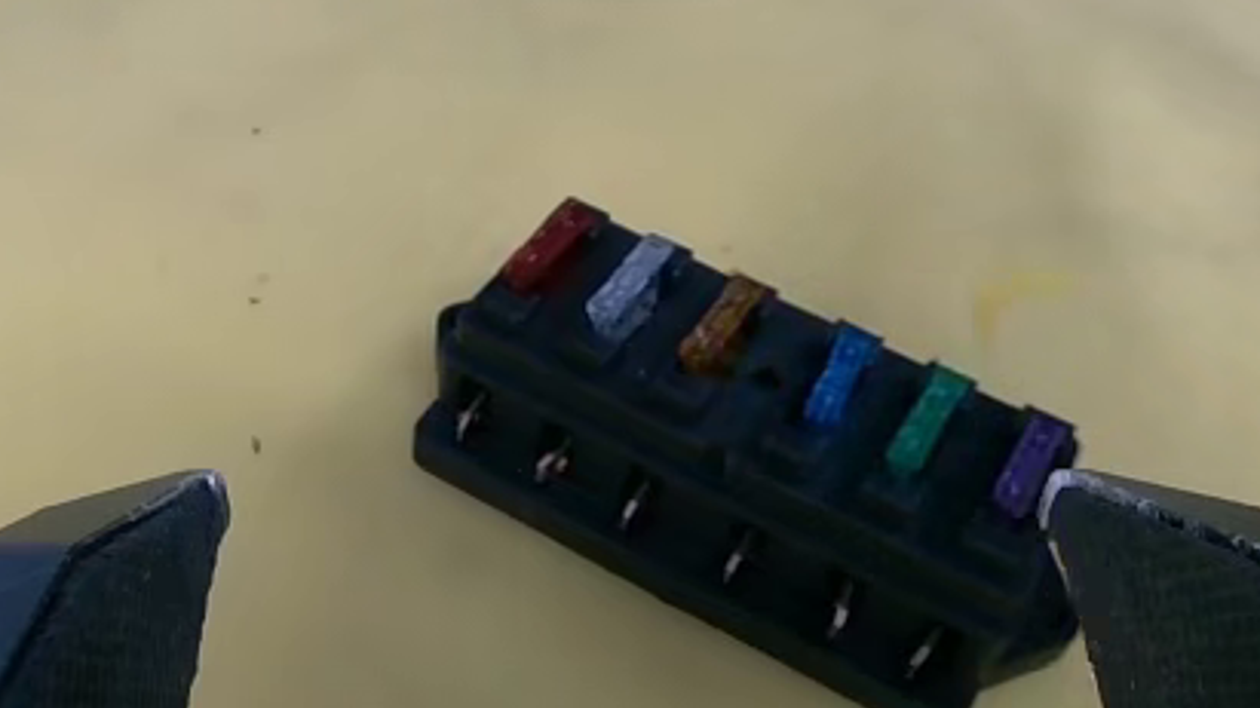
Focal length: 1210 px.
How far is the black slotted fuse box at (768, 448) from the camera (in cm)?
17.8
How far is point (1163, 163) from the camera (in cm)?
25.9
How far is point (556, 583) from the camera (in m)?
0.178
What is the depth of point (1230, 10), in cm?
29.9
